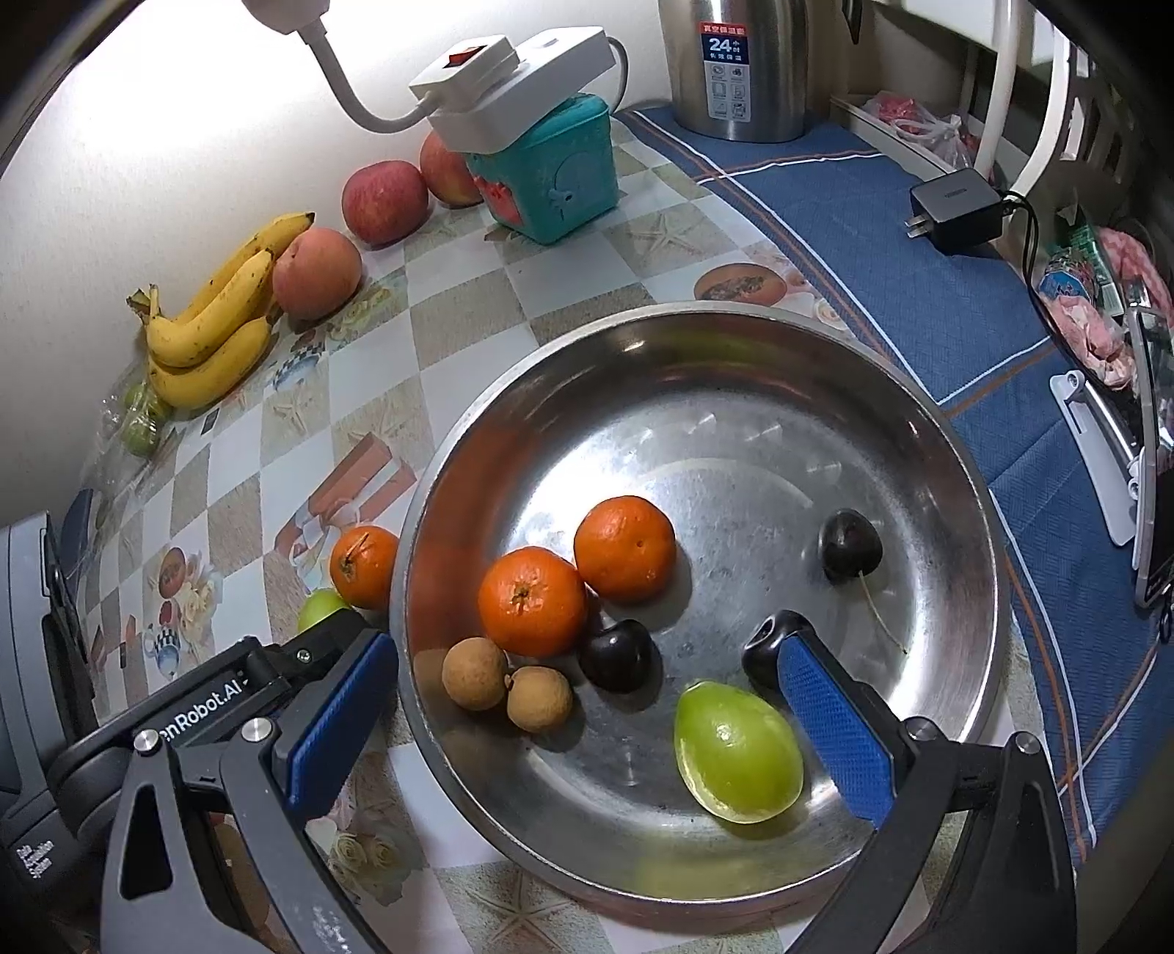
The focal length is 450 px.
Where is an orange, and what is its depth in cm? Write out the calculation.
Location: (625, 544)
Endpoints: (624, 496), (624, 602)
Span in pixels = 602 − 496 = 106 px
Physical span ≈ 3.7 cm
Depth = focal length × physical span ÷ span in pixels = 450 × 3.7 ÷ 106 = 15.7 cm
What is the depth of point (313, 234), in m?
0.234
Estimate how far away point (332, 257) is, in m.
0.242
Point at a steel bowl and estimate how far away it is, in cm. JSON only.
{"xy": [752, 422], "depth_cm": 18.3}
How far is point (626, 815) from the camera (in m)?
0.139
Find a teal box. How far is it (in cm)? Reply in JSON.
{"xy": [552, 180], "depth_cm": 20.8}
